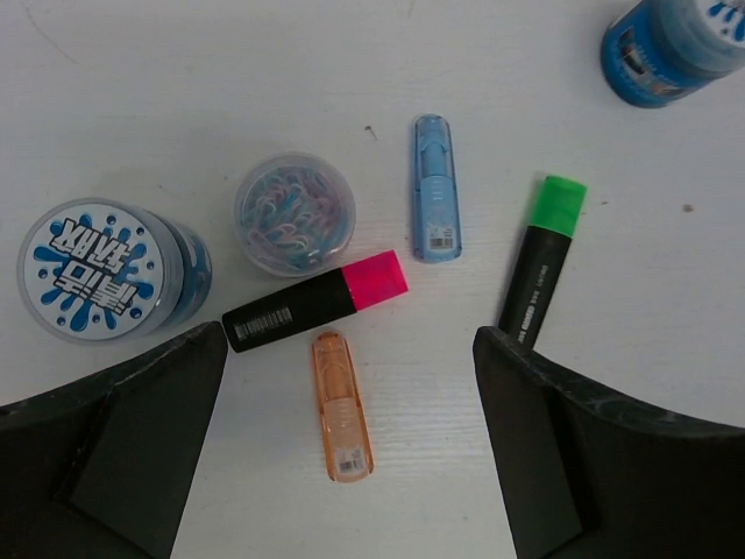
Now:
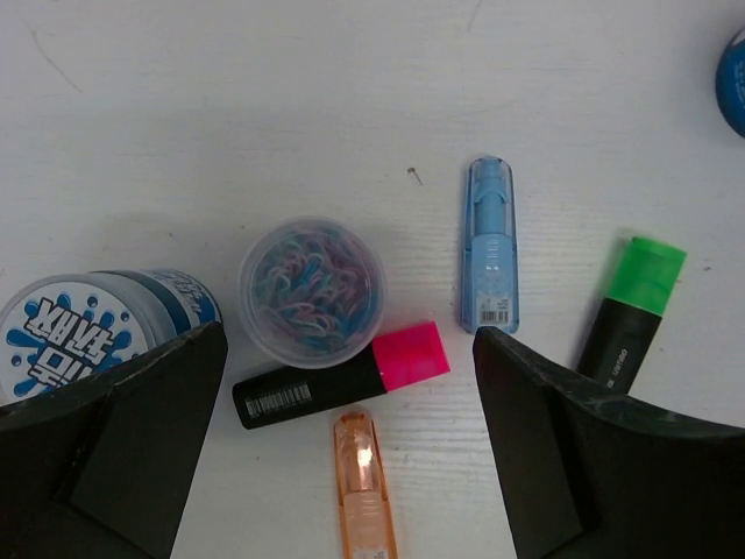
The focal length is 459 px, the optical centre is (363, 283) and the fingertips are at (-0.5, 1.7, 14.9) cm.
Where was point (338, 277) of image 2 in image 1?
[314, 204]
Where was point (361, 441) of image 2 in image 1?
[336, 357]
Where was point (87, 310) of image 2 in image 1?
[107, 227]
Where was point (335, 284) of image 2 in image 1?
[312, 210]
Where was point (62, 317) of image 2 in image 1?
[84, 234]
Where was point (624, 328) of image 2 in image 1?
[544, 249]
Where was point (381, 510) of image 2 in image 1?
[356, 414]
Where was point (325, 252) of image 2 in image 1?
[302, 184]
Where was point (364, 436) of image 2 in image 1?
[339, 352]
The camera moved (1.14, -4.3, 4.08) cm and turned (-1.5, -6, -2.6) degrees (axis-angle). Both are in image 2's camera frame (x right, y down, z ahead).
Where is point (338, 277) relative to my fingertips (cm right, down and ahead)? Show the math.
Match in image 1: (314, 204)
Lens distortion: small
With the camera's turn undone = (314, 204) rotated by (1.5, 6, 2.6) degrees = (366, 191)
Parallax in y = 191 − 277 = -86 px
Pixels from centre = 191 − 283 = -92 px
Depth = (focal length × move down − pixels from centre × move ahead) / parallax = (459 × (-4.3) − (-92) × 4.08) / (-86) = (-1973.7 − (-375.36)) / (-86) = -1598.34 / (-86) = 18.6 cm
Right of the camera = (x − centre x) × depth / focal length = (338 − 363) × 18.6 / 459 = -1.0 cm
Down from the camera = (y − centre y) × depth / focal length = (277 − 283) × 18.6 / 459 = -0.2 cm
From the fingertips = (right, down, depth) − fingertips = (-1.0, -0.2, 18.6) − (-0.5, 1.7, 14.9) = (-0.5, -1.9, 3.7) cm
If I closed now, would that point be between the fingertips? no
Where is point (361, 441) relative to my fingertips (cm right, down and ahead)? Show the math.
Match in image 1: (336, 357)
Lens distortion: small
With the camera's turn undone = (336, 357) rotated by (1.5, 6, 2.6) degrees = (381, 344)
Parallax in y = 344 − 441 = -97 px
Pixels from centre = 344 − 283 = 61 px
Depth = (focal length × move down − pixels from centre × move ahead) / parallax = (459 × (-4.3) − 61 × 4.08) / (-97) = (-1973.7 − 248.88) / (-97) = -2222.58 / (-97) = 22.9 cm
Right of the camera = (x − centre x) × depth / focal length = (361 − 363) × 22.9 / 459 = -0.1 cm
Down from the camera = (y − centre y) × depth / focal length = (441 − 283) × 22.9 / 459 = 7.9 cm
From the fingertips = (right, down, depth) − fingertips = (-0.1, 7.9, 22.9) − (-0.5, 1.7, 14.9) = (0.4, 6.2, 8.0) cm
If I closed now, would that point be between the fingertips? no
